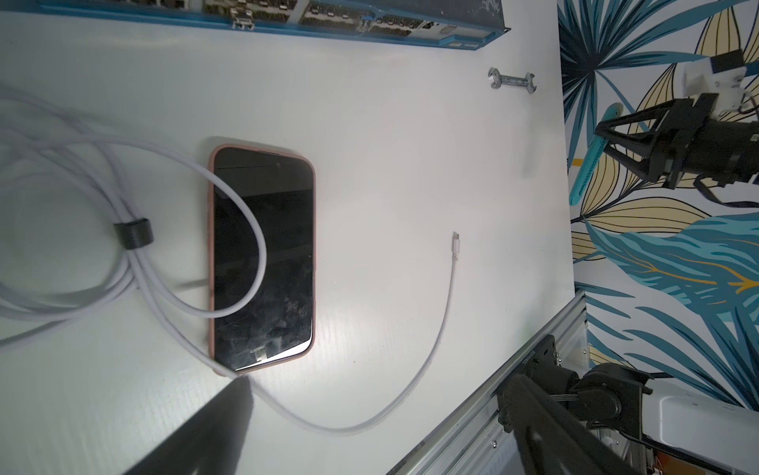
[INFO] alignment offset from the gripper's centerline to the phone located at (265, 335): 84 millimeters to the left; 61 millimeters down
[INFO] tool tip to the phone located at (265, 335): 132 millimeters
